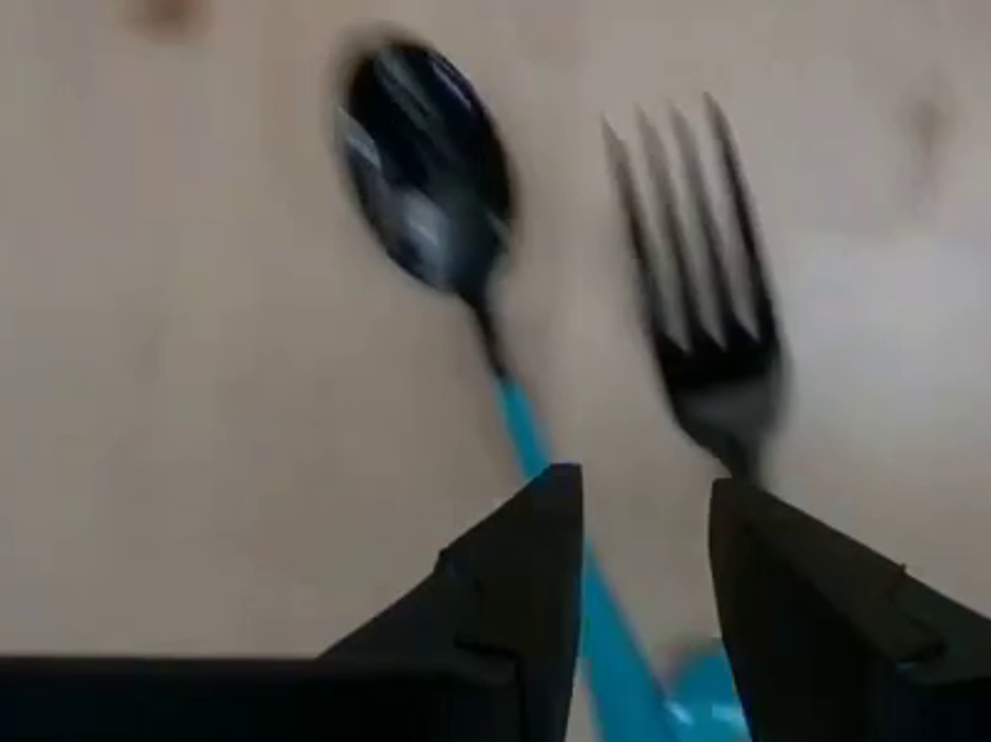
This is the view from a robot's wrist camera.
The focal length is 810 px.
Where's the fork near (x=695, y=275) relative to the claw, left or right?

Right.

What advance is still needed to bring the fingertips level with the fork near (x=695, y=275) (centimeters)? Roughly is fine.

Roughly 6 centimeters.

